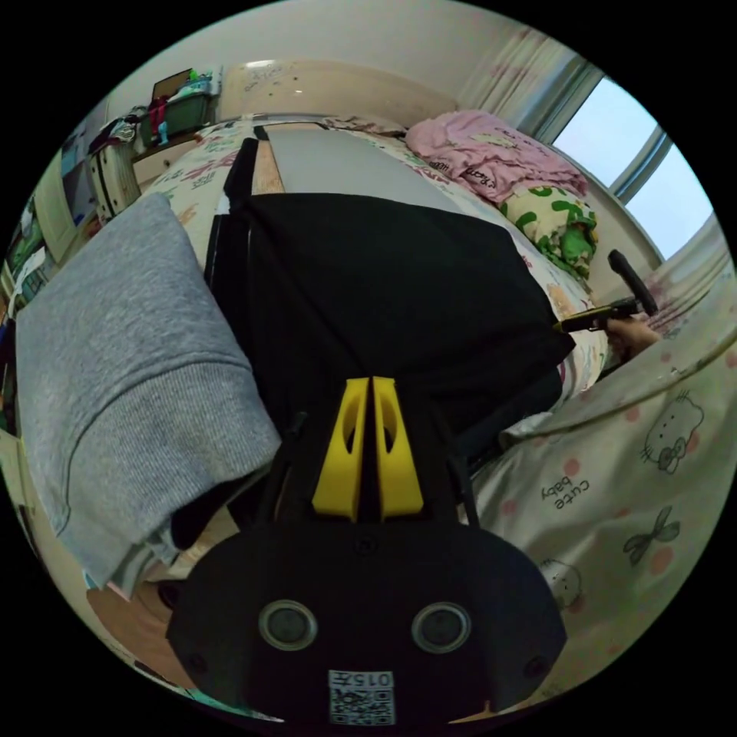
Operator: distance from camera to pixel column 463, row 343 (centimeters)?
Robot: 31.0 cm
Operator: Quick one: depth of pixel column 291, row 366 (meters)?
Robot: 0.231 m
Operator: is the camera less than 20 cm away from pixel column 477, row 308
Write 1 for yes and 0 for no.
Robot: 0
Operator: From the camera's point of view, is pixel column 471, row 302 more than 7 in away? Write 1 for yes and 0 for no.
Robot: 1
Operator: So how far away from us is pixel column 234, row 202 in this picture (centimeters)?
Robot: 33.7 cm
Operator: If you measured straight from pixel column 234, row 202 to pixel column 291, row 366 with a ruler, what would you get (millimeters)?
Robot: 463 mm
